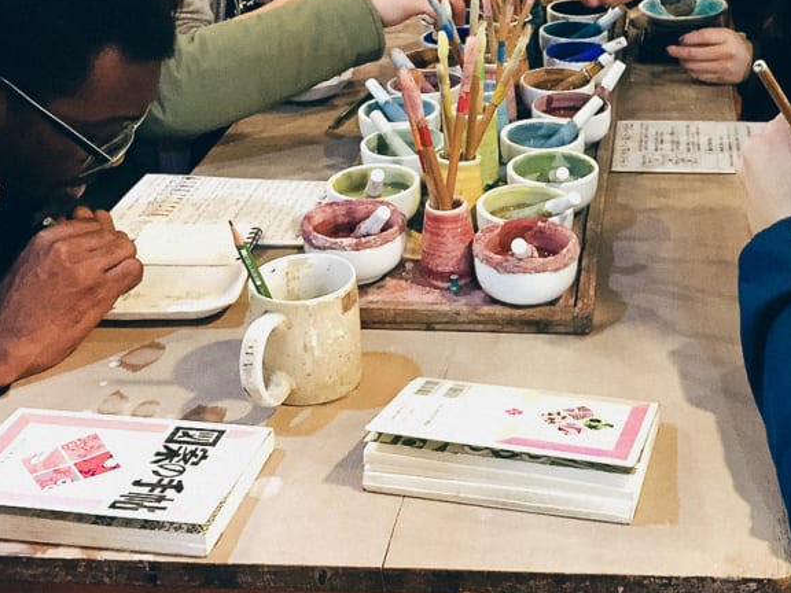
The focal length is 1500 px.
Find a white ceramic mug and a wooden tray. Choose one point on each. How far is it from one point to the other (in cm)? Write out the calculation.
White ceramic mug: pixel (302, 332), depth: about 93.4 cm
Wooden tray: pixel (475, 302), depth: about 107.0 cm
Difference in the image plane: about 9.5 cm
Depth difference = 107.0 - 93.4 = 13.6 cm
Distance = sqrt(difference in the image plane^2 + depth difference^2) = sqrt(9.5^2 + 13.6^2) = 16.6 cm
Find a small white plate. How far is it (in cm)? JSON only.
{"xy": [180, 294], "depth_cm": 107.1}
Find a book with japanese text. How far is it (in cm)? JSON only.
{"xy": [103, 481], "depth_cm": 86.0}
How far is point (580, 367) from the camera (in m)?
1.009
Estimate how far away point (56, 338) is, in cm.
99.7
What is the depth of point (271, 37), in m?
1.408
